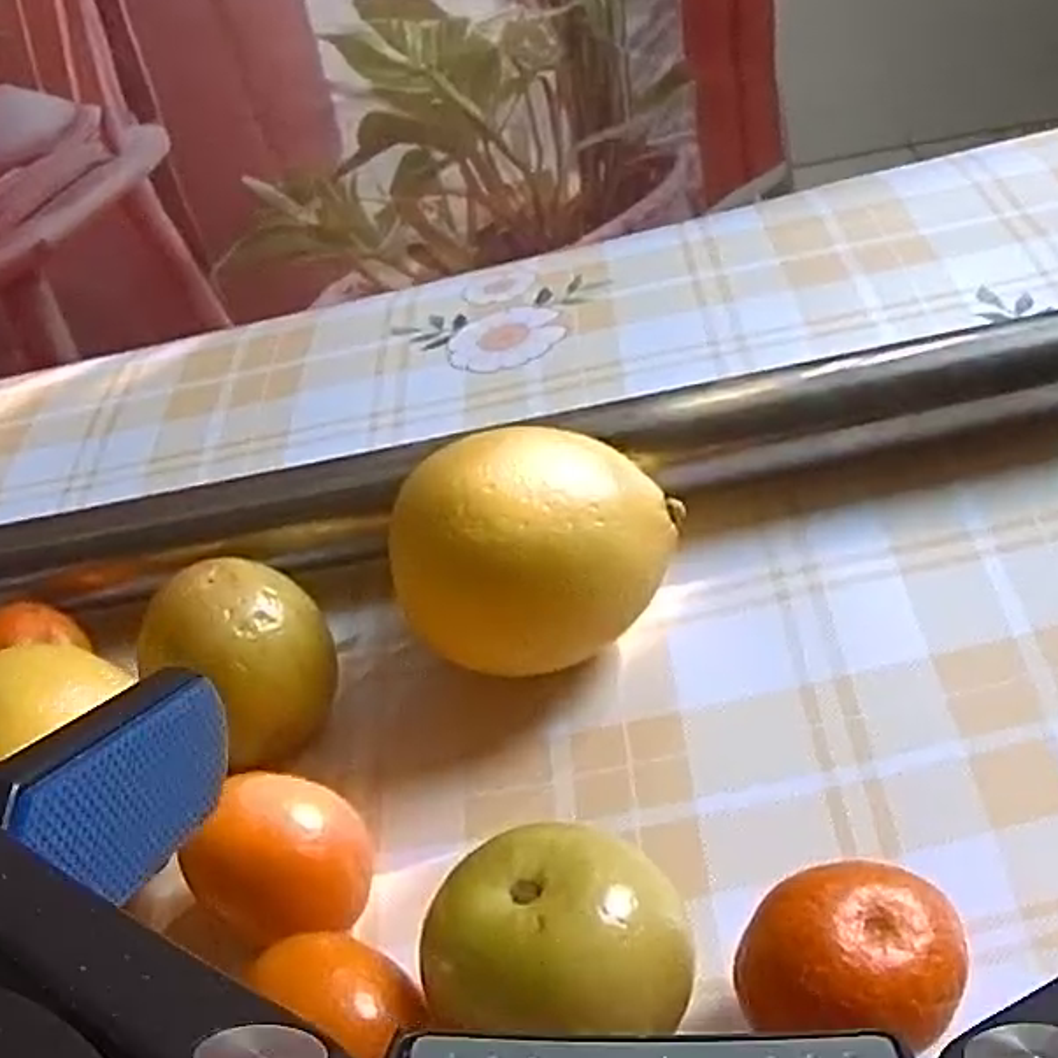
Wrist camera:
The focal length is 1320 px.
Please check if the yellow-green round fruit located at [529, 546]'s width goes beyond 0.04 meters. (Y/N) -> Y.
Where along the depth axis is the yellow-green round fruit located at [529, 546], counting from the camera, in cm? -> About 27.2 centimeters.
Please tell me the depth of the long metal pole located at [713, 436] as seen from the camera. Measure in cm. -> About 32.4 centimeters.
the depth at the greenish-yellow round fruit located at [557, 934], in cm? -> About 19.8 centimeters.
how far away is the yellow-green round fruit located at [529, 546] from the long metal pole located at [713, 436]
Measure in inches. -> About 2.7 inches.
